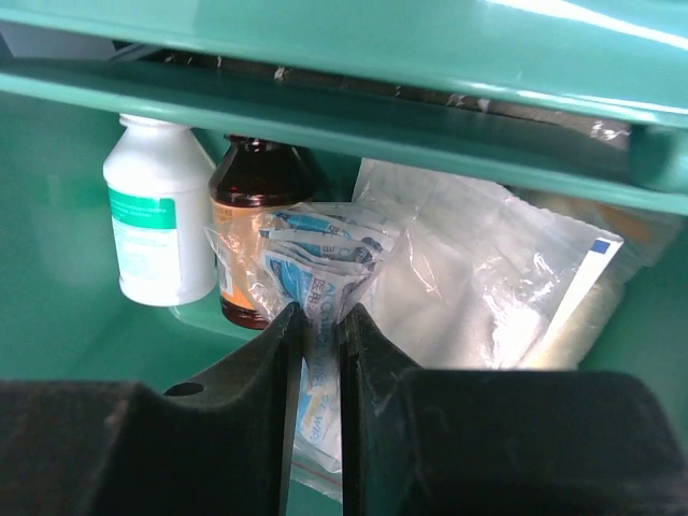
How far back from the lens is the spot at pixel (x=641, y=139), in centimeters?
~6.4 centimeters
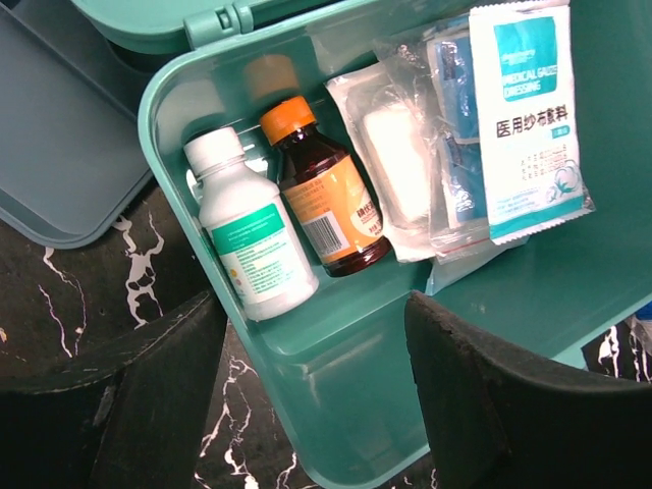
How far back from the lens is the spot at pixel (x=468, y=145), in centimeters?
~18.9 centimeters
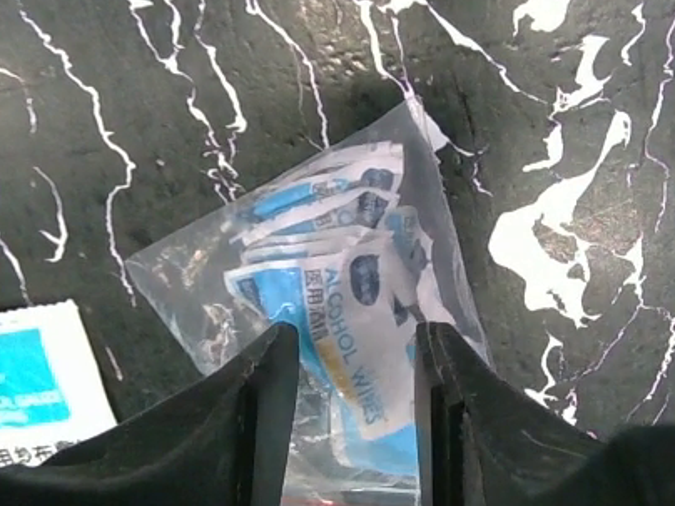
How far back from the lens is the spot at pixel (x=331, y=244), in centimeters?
~14.6 centimeters
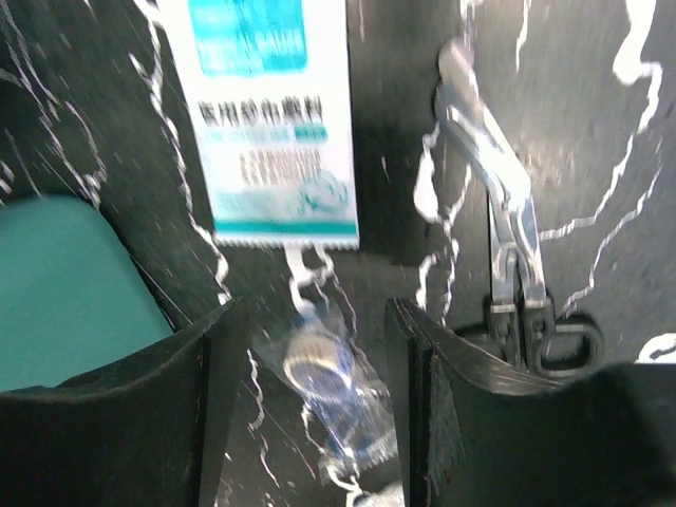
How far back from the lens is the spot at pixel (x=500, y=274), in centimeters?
~16.2 centimeters
